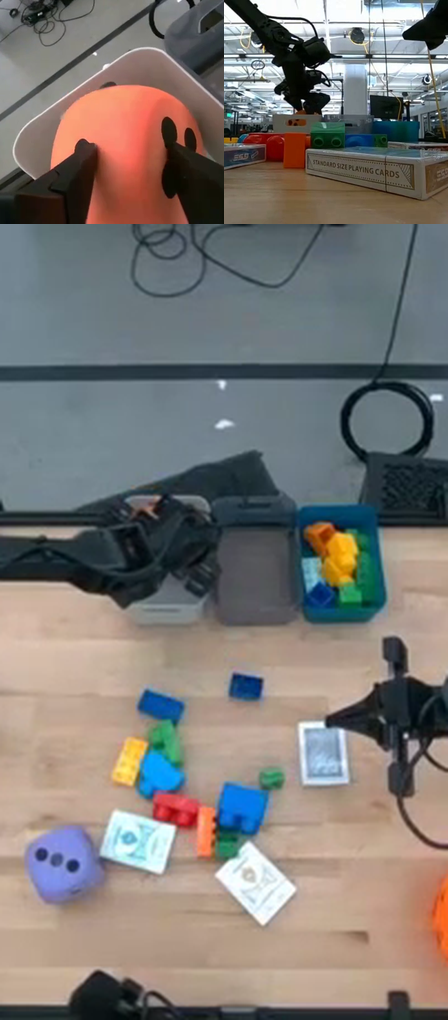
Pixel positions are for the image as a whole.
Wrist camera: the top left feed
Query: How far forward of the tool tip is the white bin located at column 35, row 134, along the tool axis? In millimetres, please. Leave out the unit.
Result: 44
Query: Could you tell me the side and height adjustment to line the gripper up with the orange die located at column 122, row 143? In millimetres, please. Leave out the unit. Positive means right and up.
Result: [-5, 9]
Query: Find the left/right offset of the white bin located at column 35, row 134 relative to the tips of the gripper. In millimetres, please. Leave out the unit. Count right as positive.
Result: -69
